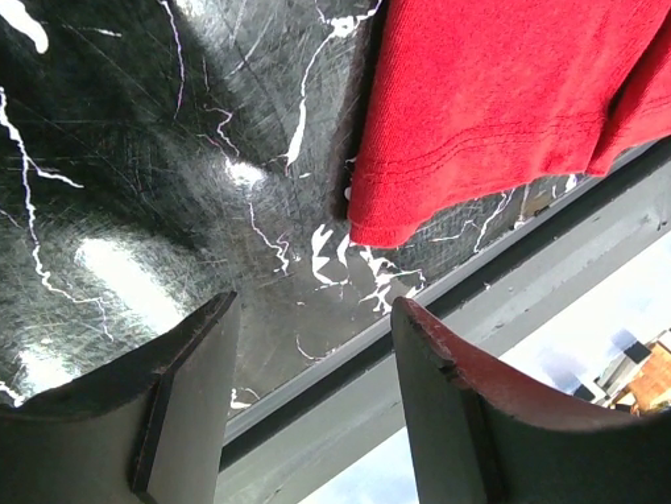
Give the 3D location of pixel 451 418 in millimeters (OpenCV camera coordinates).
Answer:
(19, 27, 85)

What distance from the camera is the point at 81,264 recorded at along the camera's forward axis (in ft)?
0.419

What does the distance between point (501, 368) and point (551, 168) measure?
0.141 m

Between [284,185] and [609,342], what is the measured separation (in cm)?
59.4

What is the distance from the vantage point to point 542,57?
166 millimetres

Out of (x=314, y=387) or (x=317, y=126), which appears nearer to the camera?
(x=317, y=126)

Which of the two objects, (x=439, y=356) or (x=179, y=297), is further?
(x=179, y=297)

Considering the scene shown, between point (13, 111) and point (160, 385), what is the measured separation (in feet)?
0.198

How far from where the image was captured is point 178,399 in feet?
0.288

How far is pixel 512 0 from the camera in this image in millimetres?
141

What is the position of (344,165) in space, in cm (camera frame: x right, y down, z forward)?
(0.3, -2.7, 15.8)

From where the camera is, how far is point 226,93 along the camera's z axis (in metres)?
0.118

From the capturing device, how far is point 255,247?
0.160 metres

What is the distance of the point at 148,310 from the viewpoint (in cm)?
15.3

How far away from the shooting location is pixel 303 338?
21.6cm

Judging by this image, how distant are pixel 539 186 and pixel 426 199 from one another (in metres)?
0.101

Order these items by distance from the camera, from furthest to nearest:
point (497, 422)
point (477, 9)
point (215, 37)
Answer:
point (477, 9)
point (215, 37)
point (497, 422)

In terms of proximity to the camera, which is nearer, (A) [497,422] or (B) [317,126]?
(A) [497,422]

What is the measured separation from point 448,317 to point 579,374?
1.493ft

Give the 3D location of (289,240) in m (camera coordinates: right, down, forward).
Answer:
(-0.015, -0.004, 0.167)

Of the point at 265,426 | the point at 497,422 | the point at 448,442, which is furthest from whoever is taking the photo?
the point at 265,426

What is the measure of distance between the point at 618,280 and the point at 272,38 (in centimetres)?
41.3

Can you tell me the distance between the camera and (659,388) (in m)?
3.055
